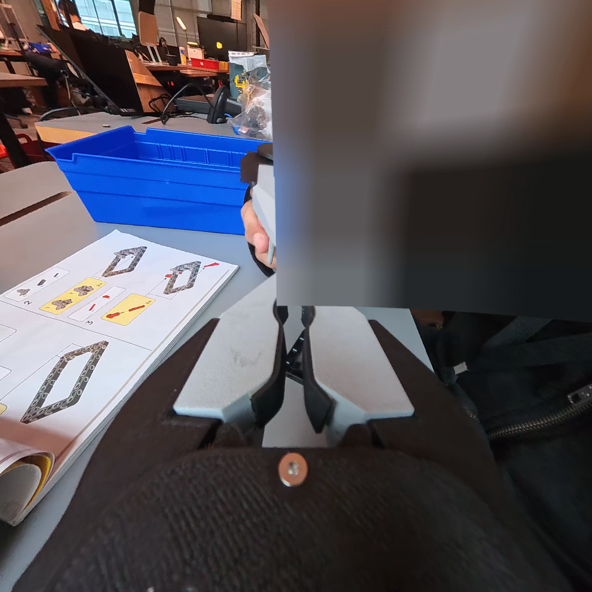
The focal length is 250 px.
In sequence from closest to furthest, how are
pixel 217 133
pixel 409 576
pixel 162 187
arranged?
pixel 409 576 < pixel 162 187 < pixel 217 133

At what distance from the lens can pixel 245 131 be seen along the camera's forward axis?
2.057 ft

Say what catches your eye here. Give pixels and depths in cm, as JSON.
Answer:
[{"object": "black lego beam", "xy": [294, 354], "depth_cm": 23.7}, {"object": "open instruction booklet", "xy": [96, 320], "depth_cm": 24.4}, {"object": "blue bin", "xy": [154, 179], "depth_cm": 34.0}]

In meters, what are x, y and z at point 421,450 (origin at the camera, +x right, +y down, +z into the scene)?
(0.028, 0.035, 0.056)

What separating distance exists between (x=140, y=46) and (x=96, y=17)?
4.289 m

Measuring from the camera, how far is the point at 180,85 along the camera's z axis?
3056 mm

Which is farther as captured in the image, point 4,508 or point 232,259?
point 232,259

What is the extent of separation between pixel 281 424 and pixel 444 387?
0.154 meters

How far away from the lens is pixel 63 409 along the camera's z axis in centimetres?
18.2

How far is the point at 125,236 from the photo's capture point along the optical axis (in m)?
0.356

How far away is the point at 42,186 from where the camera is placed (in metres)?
0.470

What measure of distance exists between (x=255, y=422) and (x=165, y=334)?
0.205 metres

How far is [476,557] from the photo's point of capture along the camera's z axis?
0.130ft

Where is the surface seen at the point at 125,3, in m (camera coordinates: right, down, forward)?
(-3.408, -5.850, 4.968)

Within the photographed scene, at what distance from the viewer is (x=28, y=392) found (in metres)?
0.187

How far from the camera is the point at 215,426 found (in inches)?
2.43

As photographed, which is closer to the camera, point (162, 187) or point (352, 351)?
point (352, 351)

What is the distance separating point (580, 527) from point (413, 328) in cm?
17.4
